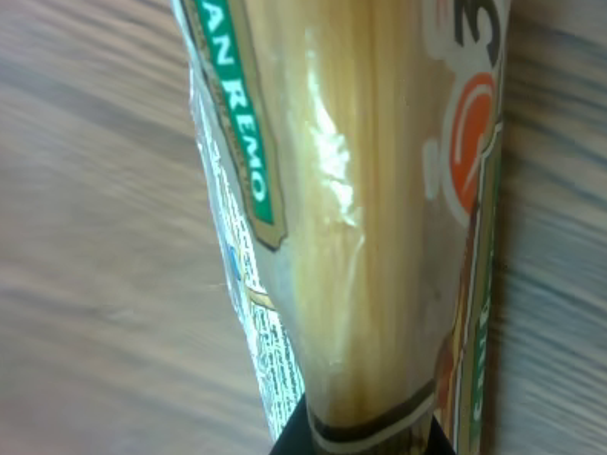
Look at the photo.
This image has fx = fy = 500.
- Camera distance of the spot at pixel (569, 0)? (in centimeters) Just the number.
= 10.8
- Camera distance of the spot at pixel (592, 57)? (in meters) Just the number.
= 0.110
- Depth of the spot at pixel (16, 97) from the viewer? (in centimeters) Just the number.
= 19.6
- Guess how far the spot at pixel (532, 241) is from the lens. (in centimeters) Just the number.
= 13.3
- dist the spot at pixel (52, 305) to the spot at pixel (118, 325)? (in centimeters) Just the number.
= 3.6
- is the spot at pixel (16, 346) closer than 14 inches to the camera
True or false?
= true
